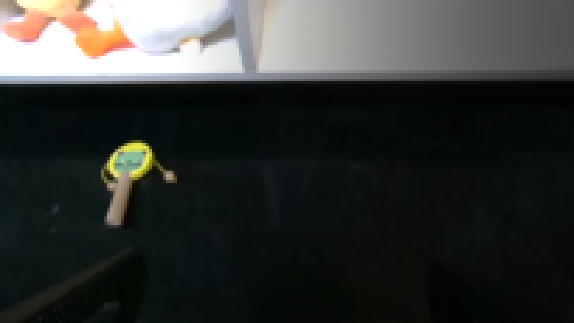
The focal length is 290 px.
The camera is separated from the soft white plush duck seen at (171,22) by 274mm.
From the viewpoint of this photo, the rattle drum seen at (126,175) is 325mm away.
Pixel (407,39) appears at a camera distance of 311mm.
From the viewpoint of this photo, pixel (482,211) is 299mm away.
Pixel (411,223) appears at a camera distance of 295mm.
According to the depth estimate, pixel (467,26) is 320mm from the camera.
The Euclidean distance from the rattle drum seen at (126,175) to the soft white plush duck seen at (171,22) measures 169mm.
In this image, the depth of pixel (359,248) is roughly 284mm.
